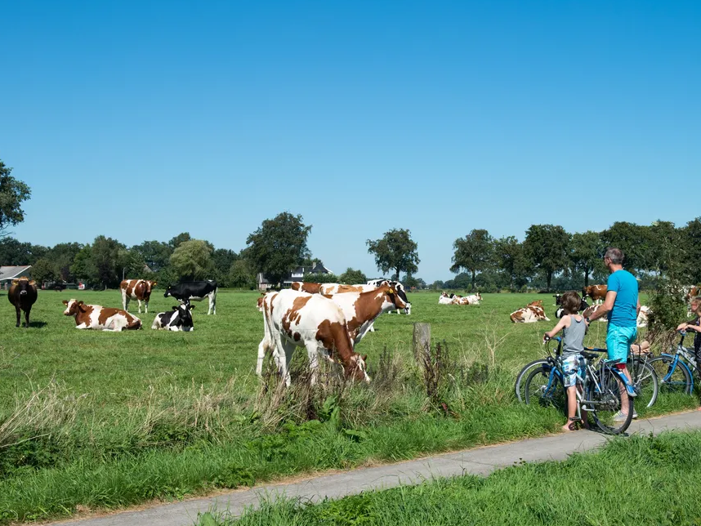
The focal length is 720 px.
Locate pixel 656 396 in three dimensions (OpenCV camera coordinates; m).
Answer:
(4.76, 2.08, 11.34)

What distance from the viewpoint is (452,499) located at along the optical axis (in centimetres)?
603

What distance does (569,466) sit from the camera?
735cm

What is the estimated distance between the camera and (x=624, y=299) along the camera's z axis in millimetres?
10146

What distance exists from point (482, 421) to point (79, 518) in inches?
214

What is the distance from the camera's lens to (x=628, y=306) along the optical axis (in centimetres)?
1012

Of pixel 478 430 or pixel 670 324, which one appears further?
pixel 670 324

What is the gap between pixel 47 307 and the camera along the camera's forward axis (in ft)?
127

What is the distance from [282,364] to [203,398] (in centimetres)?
380

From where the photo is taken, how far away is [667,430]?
9605mm

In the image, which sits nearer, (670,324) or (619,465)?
(619,465)

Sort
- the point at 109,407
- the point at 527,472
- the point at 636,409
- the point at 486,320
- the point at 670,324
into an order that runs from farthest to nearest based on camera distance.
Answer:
the point at 486,320 > the point at 670,324 > the point at 636,409 > the point at 109,407 > the point at 527,472

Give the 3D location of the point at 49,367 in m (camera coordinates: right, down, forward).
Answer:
(-6.65, 2.30, 15.76)

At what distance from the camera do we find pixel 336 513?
5.60 metres

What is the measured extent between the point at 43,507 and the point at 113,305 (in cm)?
4000

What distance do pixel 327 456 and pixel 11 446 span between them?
321cm

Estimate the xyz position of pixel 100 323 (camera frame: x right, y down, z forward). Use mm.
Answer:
(-9270, 2227, 26459)

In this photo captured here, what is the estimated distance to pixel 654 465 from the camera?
745 centimetres

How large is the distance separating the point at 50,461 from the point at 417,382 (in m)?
5.47

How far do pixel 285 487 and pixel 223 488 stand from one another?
591 mm

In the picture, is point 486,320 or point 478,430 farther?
point 486,320

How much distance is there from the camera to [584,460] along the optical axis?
7552mm

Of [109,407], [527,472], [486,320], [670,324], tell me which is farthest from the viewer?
[486,320]
